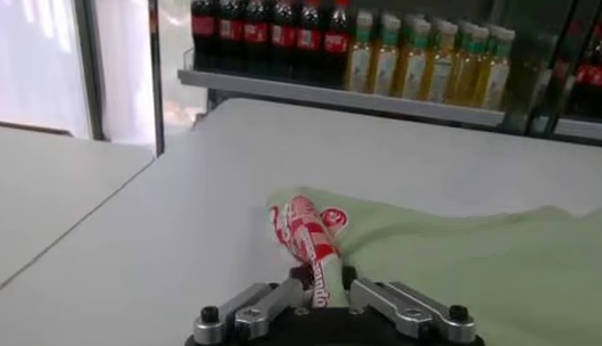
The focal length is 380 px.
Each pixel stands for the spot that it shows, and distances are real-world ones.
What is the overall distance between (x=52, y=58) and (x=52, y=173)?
1.867 meters

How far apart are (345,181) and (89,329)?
0.244m

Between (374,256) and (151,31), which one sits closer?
(374,256)

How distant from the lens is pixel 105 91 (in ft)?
6.013

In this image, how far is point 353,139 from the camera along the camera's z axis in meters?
0.469

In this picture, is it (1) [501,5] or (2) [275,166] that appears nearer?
(2) [275,166]

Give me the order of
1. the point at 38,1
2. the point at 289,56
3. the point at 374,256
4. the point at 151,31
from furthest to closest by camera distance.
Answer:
the point at 38,1, the point at 289,56, the point at 151,31, the point at 374,256

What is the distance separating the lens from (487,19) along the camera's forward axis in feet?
4.142

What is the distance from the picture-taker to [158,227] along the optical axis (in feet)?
0.870

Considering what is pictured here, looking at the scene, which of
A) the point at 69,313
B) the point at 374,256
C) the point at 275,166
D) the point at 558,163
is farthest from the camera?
the point at 558,163

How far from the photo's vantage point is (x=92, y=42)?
171.7cm

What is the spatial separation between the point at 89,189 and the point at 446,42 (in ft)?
3.070

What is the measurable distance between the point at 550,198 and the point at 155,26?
2.915 feet

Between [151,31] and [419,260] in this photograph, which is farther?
[151,31]

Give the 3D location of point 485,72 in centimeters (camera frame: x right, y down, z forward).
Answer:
(48.3, -26.3, 98.9)

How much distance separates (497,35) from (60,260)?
106.4 cm

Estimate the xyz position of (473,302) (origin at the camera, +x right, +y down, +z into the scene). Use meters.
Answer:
(0.110, 0.082, 0.236)

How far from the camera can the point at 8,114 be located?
193.5 centimetres

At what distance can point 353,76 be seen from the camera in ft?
3.328

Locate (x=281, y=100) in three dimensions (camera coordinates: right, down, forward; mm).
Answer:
(-64, -238, 1252)

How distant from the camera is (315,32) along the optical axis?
38.65 inches

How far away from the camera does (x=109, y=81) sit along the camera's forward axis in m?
1.812

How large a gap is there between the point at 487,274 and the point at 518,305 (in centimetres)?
2.9
